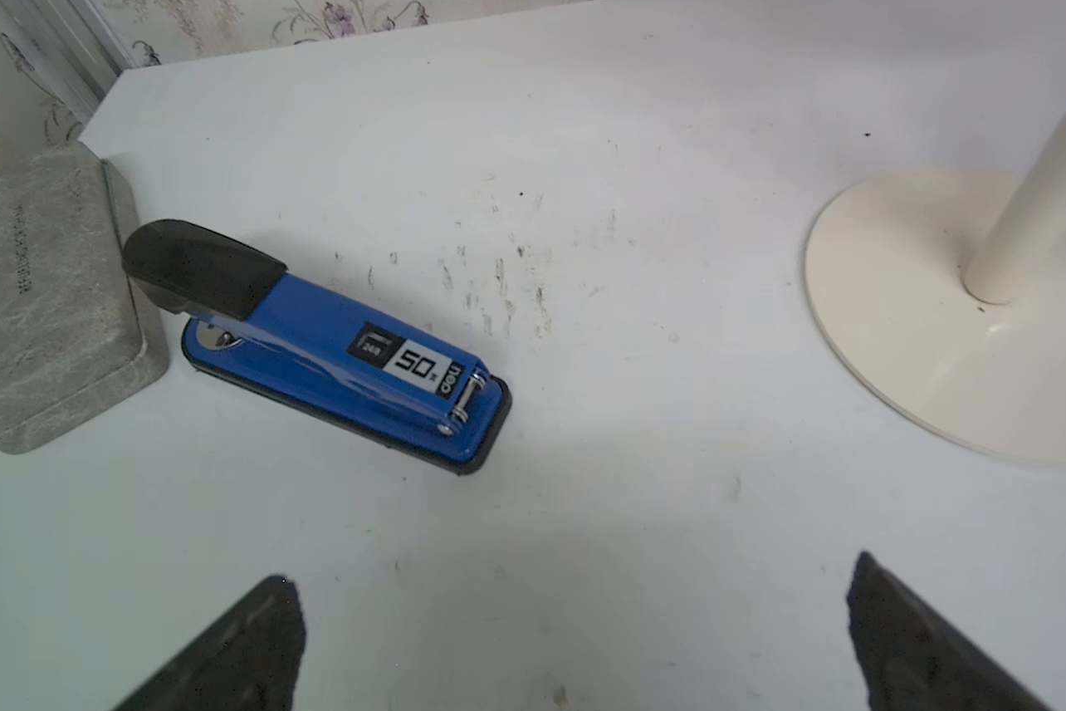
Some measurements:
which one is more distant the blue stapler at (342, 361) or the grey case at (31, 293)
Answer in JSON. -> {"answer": "grey case"}
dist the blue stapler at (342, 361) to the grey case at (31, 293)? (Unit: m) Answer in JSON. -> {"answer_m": 0.162}
